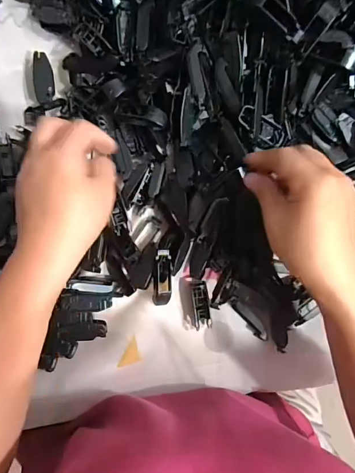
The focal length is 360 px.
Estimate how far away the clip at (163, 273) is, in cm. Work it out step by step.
Edges: (162, 249), (161, 305)
Physical span ≈ 5.6 cm
Span in pixels = √((162 - 161)² + (305 - 249)²) = 56 px
Depth = focal length × physical span / span in pixels = 360 × 5.6 / 56 = 36.0 cm
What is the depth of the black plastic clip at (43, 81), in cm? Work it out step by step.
Edges: (39, 51), (45, 104)
Physical span ≈ 5.3 cm
Span in pixels = √((45 - 39)² + (104 - 51)²) = 53 px
Depth = focal length × physical span / span in pixels = 360 × 5.3 / 53 = 36.0 cm
